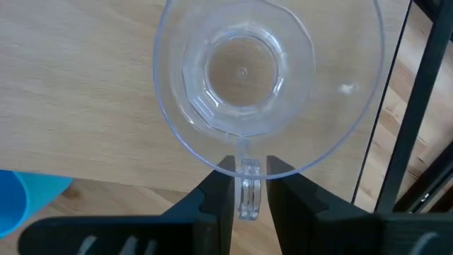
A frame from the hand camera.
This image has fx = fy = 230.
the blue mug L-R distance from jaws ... Left: 19.9cm.
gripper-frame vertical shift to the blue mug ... Down: 7.3cm.
